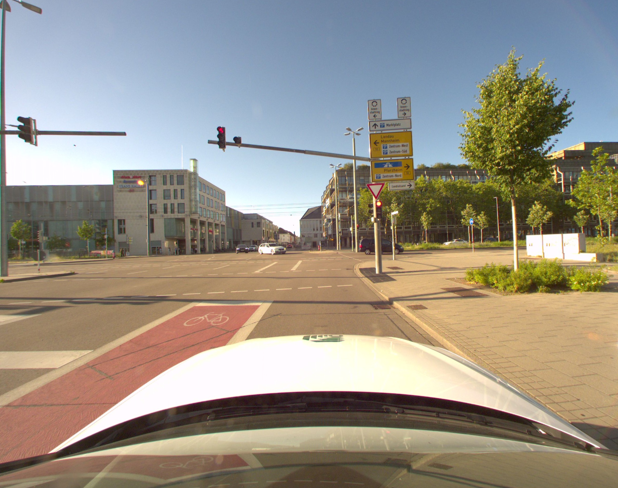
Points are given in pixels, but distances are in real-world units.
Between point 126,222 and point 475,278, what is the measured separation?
74.2 metres

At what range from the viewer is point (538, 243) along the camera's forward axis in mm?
14915

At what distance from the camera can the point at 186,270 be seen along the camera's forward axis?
15383mm

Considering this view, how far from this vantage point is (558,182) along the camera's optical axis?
66.4m

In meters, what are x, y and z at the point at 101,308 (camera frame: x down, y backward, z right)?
(1.53, -6.23, -4.99)

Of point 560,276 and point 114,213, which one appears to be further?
point 114,213

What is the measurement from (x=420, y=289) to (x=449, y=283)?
1.28m

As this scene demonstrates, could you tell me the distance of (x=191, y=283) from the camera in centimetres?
983

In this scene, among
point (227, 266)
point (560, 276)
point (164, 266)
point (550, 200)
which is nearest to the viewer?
point (560, 276)

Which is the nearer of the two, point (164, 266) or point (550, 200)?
point (164, 266)

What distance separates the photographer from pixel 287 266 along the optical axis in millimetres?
15668

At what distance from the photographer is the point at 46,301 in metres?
7.32

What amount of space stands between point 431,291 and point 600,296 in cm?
331

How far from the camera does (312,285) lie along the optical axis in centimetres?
872

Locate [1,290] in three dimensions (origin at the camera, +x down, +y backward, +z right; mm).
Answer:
(1596, -9085, -10607)

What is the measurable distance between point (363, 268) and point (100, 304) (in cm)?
1083

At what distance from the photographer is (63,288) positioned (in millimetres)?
9304

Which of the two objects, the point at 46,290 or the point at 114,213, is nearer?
the point at 46,290

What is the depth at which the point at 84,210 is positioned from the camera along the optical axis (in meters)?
62.4

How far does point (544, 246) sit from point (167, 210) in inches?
2735

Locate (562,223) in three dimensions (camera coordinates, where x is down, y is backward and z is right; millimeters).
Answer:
(-5645, -66228, 71219)

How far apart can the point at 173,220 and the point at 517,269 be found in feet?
226

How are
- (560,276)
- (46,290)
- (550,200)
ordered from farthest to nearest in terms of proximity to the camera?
(550,200), (46,290), (560,276)
